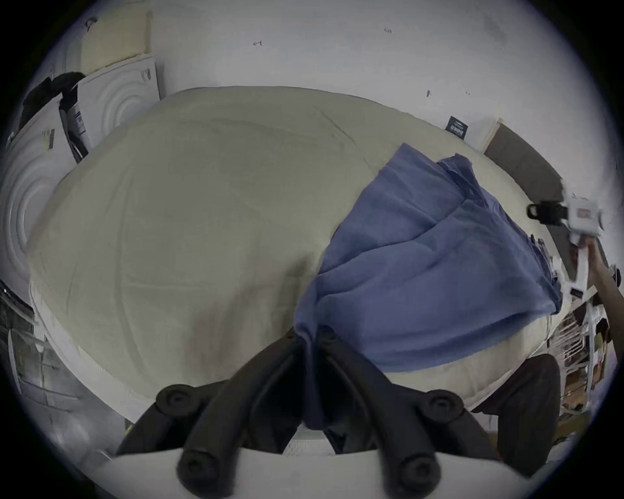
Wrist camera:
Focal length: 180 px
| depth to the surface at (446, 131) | 77.2 cm |
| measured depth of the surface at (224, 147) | 22.4 cm |
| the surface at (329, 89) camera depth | 73.8 cm |
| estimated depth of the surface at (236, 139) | 24.2 cm |
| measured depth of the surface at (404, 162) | 26.9 cm |
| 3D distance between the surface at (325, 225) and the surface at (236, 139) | 21.4 cm |
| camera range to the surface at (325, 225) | 17.0 cm |
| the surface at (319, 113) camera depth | 37.4 cm |
